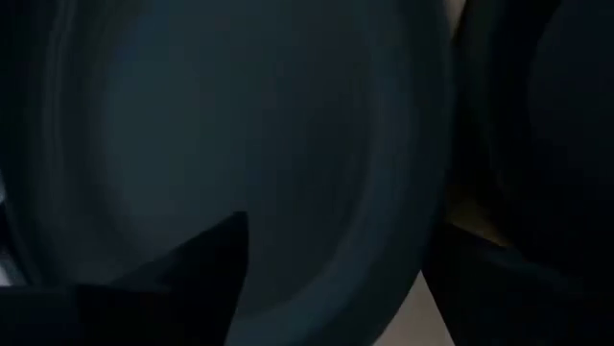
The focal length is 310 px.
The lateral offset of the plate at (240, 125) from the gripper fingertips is 4.3 centimeters left.
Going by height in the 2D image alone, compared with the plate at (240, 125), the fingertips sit lower.
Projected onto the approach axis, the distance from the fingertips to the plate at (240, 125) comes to 4.8 centimeters.
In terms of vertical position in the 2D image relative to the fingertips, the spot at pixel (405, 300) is further down.
